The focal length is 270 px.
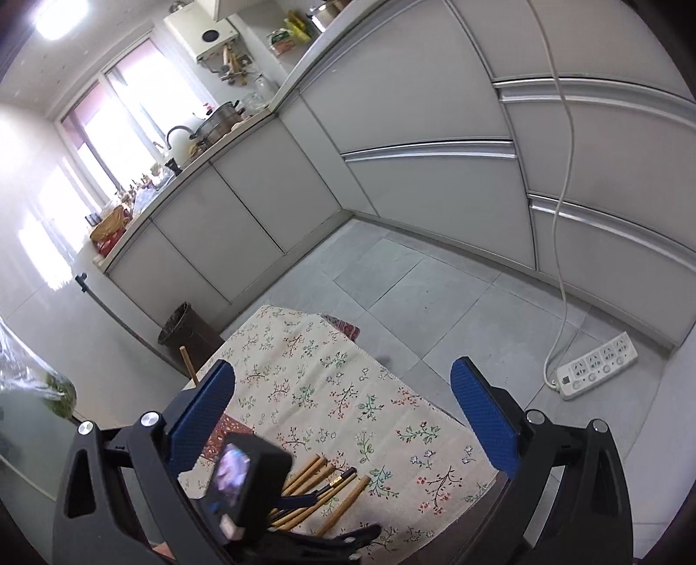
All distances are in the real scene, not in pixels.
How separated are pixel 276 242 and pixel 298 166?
42.1 cm

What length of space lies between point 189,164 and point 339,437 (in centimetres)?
147.4

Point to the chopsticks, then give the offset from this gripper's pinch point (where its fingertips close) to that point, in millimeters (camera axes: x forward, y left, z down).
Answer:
(335, 481), offset (160, 12, 222)

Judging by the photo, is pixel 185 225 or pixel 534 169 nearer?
pixel 534 169

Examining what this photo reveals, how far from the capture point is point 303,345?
0.53 m

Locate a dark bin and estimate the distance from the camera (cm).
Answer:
(183, 330), 106.8 cm

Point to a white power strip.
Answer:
(596, 365)

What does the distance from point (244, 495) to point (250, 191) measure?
1.32m

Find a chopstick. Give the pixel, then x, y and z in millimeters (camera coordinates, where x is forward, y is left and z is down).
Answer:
[188,365], at (352, 240, 121)

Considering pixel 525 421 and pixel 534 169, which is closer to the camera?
pixel 525 421

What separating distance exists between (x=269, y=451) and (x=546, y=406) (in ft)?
1.78

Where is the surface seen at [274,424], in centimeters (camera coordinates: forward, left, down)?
(41.4, 12.1, 23.9)

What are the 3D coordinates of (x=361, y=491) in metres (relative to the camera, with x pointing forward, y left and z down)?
(0.265, -0.022, 0.257)

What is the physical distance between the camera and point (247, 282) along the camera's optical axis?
1398 millimetres

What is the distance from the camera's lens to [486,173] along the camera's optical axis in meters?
0.47

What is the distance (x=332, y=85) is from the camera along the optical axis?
0.63m

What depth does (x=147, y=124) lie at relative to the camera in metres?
1.30

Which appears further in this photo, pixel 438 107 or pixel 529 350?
pixel 529 350

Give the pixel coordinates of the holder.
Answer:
[222,430]

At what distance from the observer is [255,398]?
494mm

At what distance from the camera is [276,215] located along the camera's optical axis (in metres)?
1.33

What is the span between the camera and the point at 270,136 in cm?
115.4
